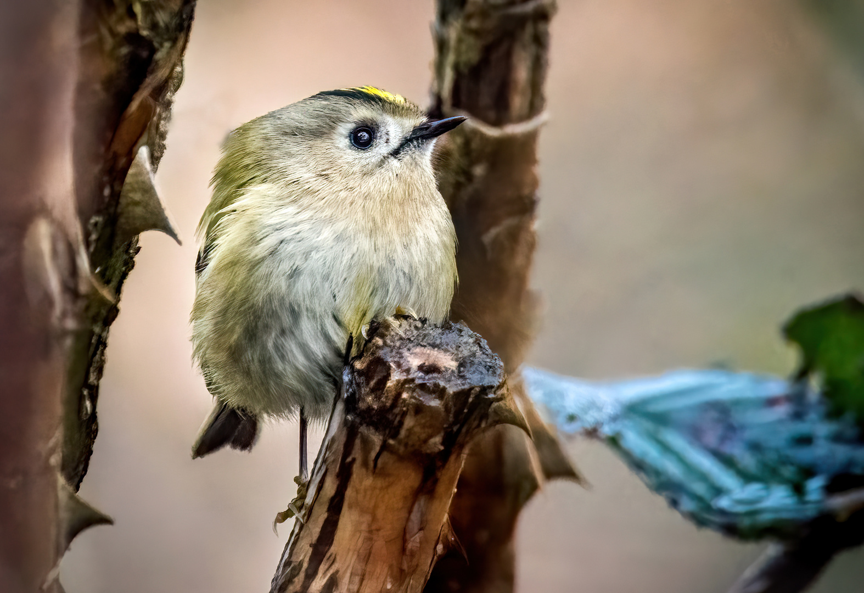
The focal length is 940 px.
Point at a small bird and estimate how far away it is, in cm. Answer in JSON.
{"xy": [315, 252], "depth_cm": 15.5}
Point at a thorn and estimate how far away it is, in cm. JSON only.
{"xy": [46, 268], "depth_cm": 11.9}
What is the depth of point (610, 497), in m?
0.205
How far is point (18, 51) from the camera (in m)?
0.117
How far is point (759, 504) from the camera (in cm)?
17.8
